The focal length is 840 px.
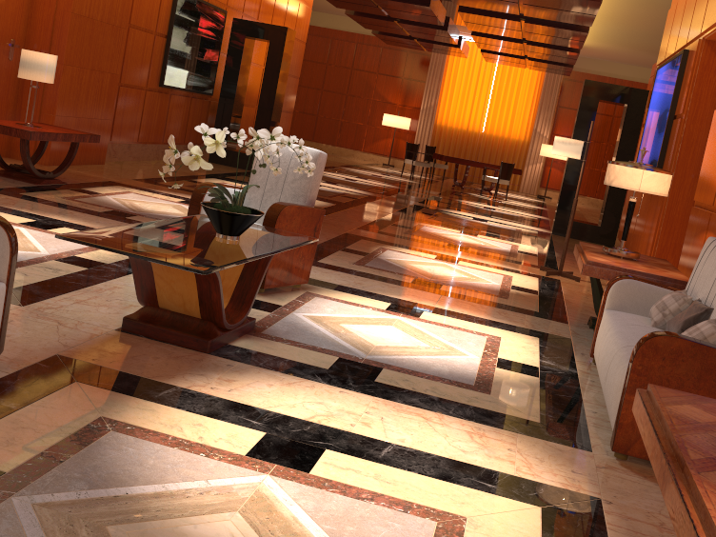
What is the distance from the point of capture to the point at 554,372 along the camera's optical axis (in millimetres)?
4948

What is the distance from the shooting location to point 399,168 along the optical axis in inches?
990

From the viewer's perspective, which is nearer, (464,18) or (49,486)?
(49,486)

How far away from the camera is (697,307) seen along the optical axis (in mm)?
4314

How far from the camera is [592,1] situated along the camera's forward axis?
421 inches

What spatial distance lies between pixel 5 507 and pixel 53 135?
251 inches

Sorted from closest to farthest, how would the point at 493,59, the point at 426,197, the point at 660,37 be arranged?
1. the point at 426,197
2. the point at 660,37
3. the point at 493,59

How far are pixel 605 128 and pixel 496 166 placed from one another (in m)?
5.63

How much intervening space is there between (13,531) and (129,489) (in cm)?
40

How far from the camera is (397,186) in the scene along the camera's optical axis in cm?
1749

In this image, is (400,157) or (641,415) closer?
(641,415)

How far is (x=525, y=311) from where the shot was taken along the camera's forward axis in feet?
21.7

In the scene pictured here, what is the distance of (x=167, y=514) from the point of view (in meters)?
2.51

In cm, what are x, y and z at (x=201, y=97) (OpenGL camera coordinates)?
(-263, 287, -1403)

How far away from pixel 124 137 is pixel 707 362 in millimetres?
9703

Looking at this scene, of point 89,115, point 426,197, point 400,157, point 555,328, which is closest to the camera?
point 555,328

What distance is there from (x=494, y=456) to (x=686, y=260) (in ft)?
12.8

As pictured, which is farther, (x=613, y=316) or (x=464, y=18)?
(x=464, y=18)

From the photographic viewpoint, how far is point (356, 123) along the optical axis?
25.6 m

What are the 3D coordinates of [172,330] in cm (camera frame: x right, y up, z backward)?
(-89, -30, -409)

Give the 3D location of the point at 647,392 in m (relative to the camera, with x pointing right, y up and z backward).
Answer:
(0.88, -0.37, -2.59)

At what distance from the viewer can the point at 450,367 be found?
15.2 ft

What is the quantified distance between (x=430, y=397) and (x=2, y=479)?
6.76ft
